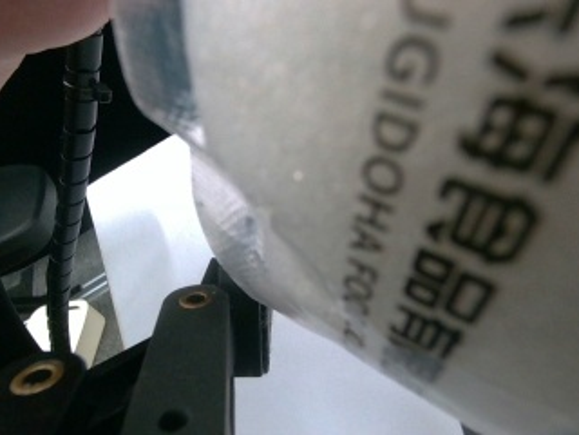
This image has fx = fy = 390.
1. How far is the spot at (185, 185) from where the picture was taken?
0.329m
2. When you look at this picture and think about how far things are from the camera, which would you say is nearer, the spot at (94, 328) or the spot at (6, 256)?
the spot at (6, 256)
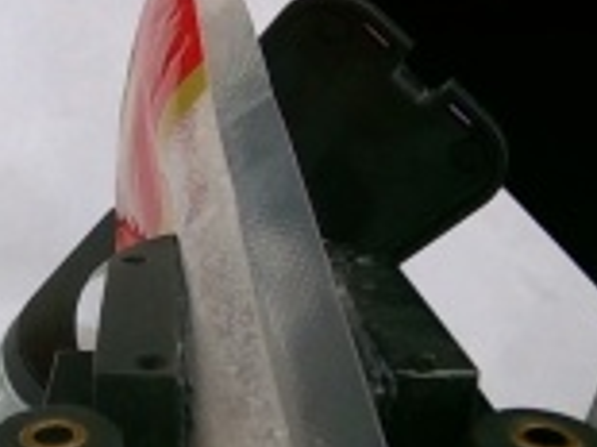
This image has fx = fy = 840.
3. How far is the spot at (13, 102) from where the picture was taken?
0.336m
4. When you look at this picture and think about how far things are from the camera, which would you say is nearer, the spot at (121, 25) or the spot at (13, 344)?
the spot at (13, 344)
